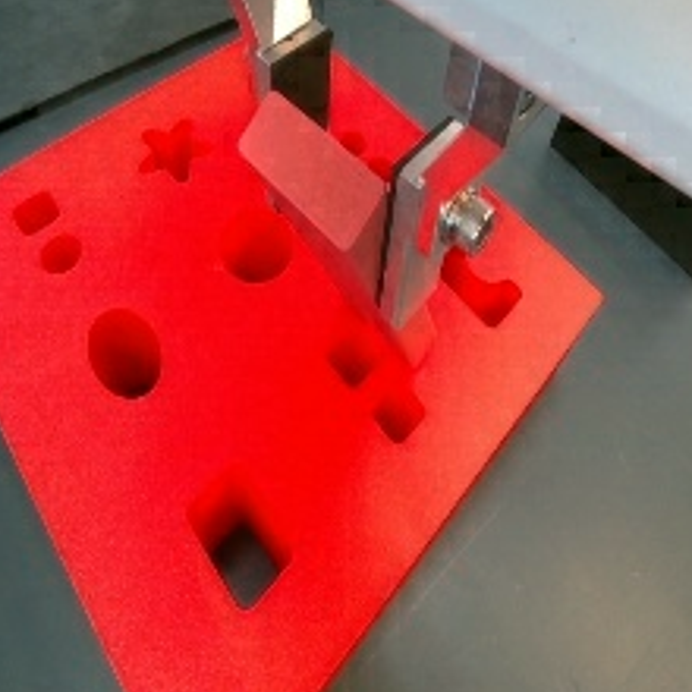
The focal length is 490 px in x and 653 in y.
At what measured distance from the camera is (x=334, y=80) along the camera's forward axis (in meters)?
0.287

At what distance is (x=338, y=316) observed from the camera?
21.6 centimetres

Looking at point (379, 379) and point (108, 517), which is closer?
point (108, 517)

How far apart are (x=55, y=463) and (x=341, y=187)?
13.5cm

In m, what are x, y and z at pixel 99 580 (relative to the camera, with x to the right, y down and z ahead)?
(-0.082, 0.059, 0.159)

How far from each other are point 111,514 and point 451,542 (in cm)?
14.7

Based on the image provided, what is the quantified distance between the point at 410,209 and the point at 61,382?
0.153 metres

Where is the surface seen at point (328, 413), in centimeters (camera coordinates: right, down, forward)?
(-0.7, 2.0, 19.6)

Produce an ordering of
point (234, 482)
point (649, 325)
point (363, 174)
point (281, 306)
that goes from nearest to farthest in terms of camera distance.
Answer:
point (363, 174) → point (234, 482) → point (281, 306) → point (649, 325)

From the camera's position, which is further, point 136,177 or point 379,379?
point 136,177

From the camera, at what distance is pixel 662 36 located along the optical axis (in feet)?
0.208

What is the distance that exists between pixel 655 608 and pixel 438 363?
13.1 centimetres

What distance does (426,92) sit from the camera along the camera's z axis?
37.6 cm

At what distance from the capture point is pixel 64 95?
0.330 m

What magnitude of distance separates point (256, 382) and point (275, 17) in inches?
4.18

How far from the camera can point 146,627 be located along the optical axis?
0.155 meters

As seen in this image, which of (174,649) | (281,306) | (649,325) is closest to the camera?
(174,649)

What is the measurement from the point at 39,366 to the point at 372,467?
0.136 m

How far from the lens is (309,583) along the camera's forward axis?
0.550 feet

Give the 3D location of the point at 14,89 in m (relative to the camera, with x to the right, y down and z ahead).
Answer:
(-0.220, -0.128, 0.308)

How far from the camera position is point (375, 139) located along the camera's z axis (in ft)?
0.882

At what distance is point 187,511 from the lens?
6.80 inches

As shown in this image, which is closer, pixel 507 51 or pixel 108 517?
pixel 507 51
